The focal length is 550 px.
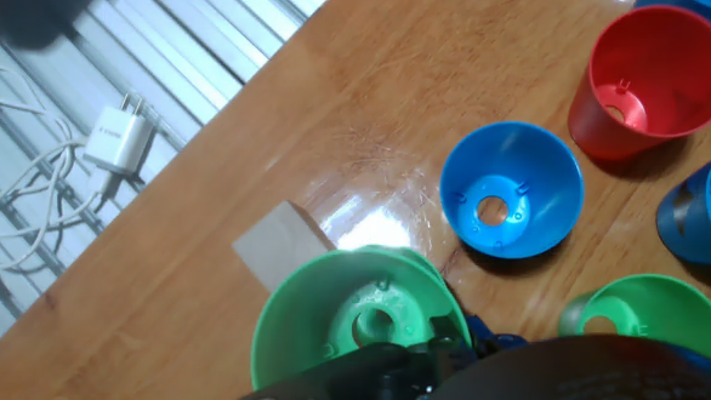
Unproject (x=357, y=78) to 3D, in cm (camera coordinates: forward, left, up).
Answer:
(42.1, -0.1, 9.3)

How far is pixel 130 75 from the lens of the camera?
45.1 cm

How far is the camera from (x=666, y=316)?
1.067ft

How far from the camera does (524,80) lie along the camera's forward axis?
0.402 metres

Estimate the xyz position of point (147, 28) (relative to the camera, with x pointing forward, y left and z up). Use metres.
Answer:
(0.456, 0.170, 0.141)

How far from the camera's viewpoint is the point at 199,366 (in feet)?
1.323

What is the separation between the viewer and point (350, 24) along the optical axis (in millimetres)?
428

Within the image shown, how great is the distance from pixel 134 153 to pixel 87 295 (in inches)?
4.49

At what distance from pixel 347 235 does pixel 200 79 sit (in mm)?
174

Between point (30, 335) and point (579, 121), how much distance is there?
42.9 centimetres

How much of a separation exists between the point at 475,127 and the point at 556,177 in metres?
0.089

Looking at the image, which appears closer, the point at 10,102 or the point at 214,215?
the point at 214,215

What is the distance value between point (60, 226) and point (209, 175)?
12.7 centimetres

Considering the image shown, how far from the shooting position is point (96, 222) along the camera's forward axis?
1.426 ft

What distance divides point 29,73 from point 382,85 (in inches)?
11.68

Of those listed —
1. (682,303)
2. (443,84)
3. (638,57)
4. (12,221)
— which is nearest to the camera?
(682,303)

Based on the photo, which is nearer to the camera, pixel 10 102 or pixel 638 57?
pixel 638 57

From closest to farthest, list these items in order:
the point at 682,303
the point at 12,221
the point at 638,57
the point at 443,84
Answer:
the point at 682,303 < the point at 638,57 < the point at 443,84 < the point at 12,221

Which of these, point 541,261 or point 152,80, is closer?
point 541,261

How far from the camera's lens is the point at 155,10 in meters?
0.457

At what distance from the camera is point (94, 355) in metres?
0.416

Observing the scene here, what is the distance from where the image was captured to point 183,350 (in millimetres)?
407

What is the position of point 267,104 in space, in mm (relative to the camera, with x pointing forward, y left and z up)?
(428, 68, 74)
